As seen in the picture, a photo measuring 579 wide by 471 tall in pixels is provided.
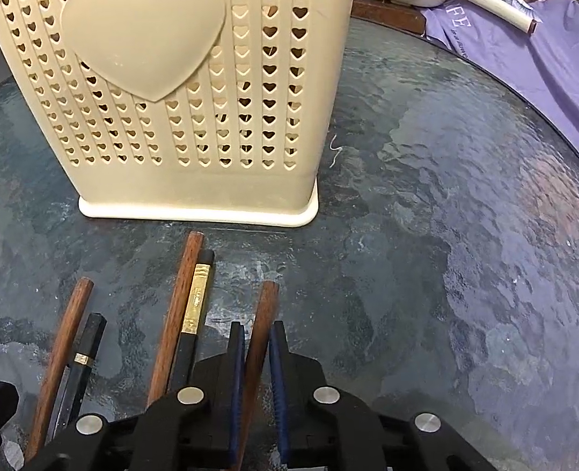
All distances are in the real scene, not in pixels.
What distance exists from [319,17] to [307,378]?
106mm

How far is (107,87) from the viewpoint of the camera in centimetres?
10.0

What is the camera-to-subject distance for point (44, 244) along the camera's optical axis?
0.149 meters

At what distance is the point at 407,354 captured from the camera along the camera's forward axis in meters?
0.131

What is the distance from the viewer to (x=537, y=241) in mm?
179

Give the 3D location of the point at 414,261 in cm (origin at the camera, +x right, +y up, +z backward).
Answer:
(6.4, -1.3, -16.1)

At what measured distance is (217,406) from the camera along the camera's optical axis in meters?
0.074

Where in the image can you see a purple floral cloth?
[577,88]

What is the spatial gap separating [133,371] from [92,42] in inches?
5.00

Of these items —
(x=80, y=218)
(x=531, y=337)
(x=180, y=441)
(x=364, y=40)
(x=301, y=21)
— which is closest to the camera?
(x=180, y=441)

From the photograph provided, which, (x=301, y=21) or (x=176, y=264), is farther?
(x=176, y=264)

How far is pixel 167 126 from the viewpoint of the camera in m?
0.117

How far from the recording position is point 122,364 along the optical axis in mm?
117

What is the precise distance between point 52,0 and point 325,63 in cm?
9.6

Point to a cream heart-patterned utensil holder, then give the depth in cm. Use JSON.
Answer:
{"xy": [175, 61], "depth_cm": 9.4}

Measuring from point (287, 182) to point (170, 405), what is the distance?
4.07 inches

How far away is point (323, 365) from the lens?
127 millimetres

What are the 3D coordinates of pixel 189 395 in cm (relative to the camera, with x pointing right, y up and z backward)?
(-2.5, -4.1, -7.4)

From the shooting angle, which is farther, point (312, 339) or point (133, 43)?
point (312, 339)
